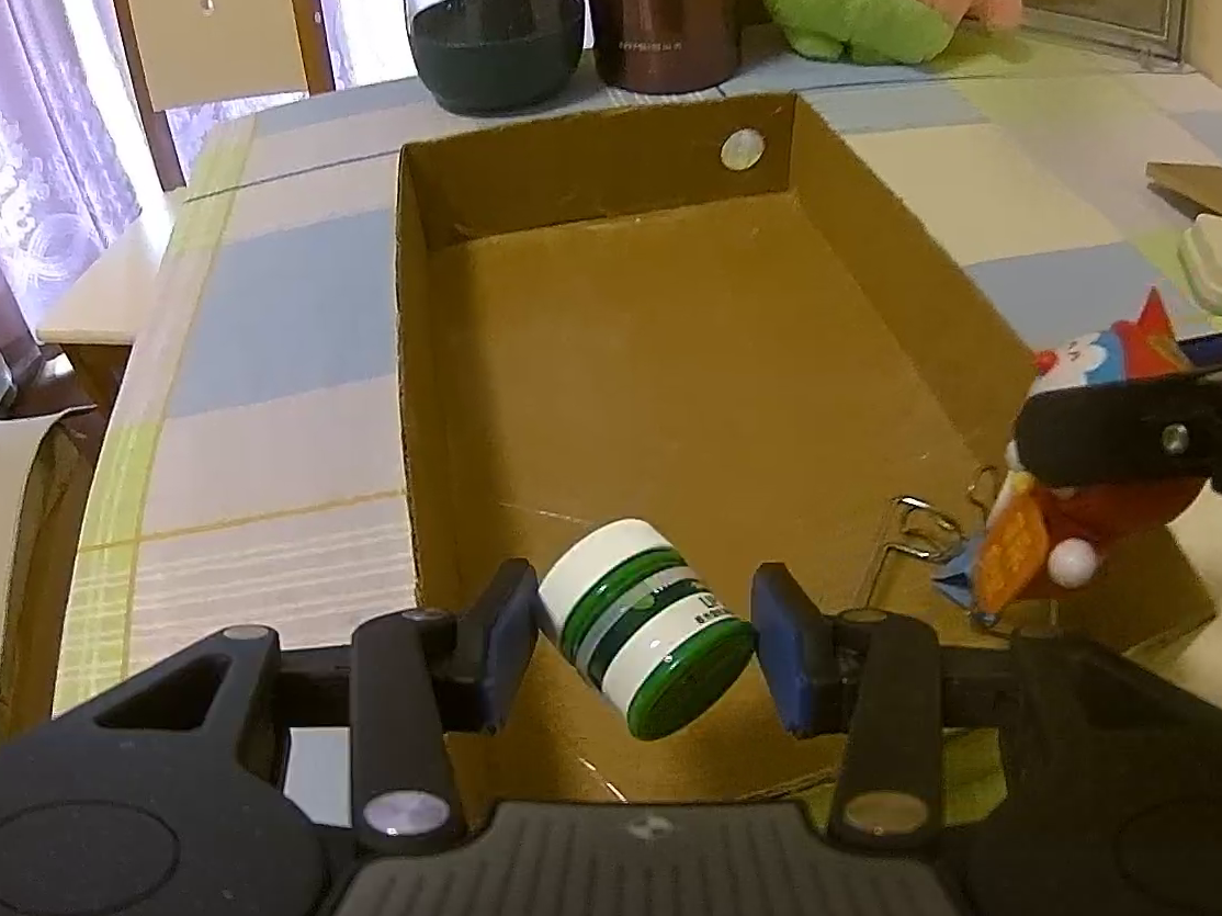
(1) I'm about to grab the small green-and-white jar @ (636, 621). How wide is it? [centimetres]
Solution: 2.7 cm
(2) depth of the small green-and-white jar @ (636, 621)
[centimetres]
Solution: 13.4 cm
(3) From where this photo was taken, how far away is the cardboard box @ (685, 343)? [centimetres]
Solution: 36.3 cm
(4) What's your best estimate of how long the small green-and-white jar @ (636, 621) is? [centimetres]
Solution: 3.8 cm
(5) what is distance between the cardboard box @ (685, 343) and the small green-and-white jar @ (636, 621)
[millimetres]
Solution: 236 mm
